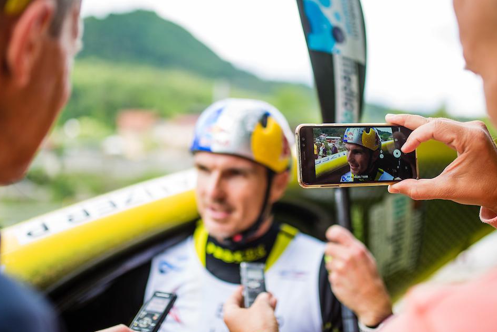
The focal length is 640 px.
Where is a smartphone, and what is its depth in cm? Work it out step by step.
Pixel: (353, 154)
Endpoints: (297, 154), (416, 155)
Apparent size = sqrt((416 - 297)**2 + (155 - 154)**2) = 119 px
Physical size ~ 15.6 cm
Distance = focal length * physical size / apparent size = 640 * 15.6 / 119 = 83.9 cm
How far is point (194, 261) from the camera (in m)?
1.155
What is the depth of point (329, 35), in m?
1.023
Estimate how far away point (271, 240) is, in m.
1.179
